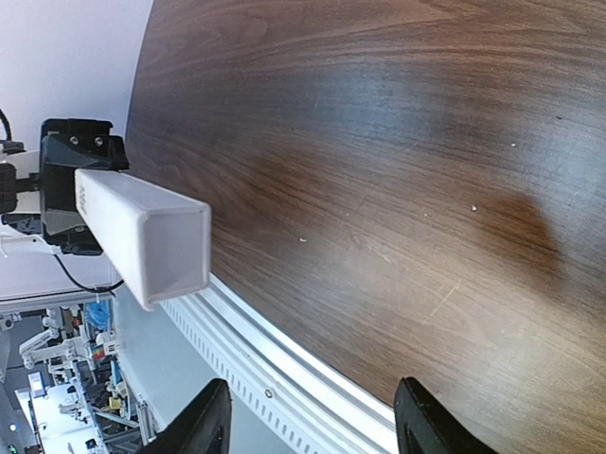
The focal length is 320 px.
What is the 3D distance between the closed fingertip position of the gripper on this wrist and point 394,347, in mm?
129

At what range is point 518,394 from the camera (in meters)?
0.145

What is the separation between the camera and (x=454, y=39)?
160 mm

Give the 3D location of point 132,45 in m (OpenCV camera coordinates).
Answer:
(-0.364, -0.372, 0.527)

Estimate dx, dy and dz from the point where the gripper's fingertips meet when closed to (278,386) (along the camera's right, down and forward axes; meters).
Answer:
(-0.030, 0.104, 0.196)

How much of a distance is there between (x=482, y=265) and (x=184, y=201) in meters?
0.156

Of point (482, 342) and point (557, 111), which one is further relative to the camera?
point (482, 342)

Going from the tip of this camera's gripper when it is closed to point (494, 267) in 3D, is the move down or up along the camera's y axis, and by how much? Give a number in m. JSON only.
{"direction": "up", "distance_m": 0.031}

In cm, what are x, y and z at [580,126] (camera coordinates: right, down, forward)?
(14.1, -5.1, 11.8)

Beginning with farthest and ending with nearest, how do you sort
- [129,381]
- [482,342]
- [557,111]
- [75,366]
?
[75,366] → [129,381] → [482,342] → [557,111]

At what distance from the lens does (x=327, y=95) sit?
228mm

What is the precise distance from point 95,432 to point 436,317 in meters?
3.971

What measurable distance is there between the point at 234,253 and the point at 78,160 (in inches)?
7.24

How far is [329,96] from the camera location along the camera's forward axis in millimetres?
227

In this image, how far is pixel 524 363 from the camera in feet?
0.473

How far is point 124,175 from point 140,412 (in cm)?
78.0

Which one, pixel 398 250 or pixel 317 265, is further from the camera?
pixel 317 265

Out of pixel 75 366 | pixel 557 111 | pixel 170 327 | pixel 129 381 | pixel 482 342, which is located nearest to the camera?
pixel 557 111

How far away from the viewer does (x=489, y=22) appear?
143 millimetres

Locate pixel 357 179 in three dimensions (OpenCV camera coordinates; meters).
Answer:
(0.034, -0.031, 0.217)

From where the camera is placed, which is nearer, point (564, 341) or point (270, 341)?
point (564, 341)

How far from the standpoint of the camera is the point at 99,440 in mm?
2353

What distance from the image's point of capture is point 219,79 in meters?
0.327

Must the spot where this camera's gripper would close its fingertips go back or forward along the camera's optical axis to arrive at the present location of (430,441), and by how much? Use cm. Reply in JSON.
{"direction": "back", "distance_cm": 3.1}

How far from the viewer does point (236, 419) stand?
0.349 m

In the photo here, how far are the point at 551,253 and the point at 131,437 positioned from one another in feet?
13.089

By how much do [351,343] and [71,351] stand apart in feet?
4.503
